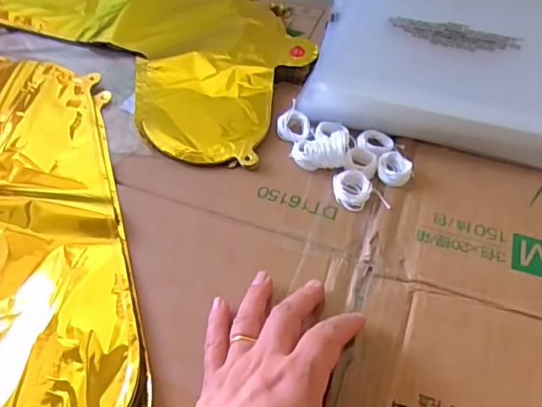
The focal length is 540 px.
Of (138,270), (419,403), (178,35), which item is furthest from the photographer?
(178,35)

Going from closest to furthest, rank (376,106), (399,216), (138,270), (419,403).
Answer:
(419,403), (138,270), (399,216), (376,106)

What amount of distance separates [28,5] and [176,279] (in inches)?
16.94

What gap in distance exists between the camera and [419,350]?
35.1cm

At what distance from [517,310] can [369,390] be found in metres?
0.116

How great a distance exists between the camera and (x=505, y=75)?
0.487 metres

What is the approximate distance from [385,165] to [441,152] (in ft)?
0.184

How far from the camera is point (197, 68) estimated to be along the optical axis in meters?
0.518

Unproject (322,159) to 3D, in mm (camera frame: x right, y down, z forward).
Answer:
(41, -35, 438)

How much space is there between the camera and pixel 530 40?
52.9 centimetres

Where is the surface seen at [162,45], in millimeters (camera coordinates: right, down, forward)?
(-114, -167, 553)

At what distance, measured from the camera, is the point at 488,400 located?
0.336m

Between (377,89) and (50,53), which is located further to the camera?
(50,53)

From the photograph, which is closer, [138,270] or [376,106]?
[138,270]

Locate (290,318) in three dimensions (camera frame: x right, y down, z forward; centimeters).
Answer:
(1.1, 6.9, 32.6)

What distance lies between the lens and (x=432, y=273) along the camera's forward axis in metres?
0.387

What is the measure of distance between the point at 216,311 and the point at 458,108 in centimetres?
26.3

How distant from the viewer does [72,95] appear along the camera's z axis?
498mm

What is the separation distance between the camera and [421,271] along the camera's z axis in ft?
1.274

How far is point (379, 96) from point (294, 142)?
83 millimetres

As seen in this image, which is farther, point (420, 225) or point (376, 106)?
point (376, 106)

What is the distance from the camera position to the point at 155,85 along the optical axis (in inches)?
19.90

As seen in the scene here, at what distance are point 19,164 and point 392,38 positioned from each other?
364mm
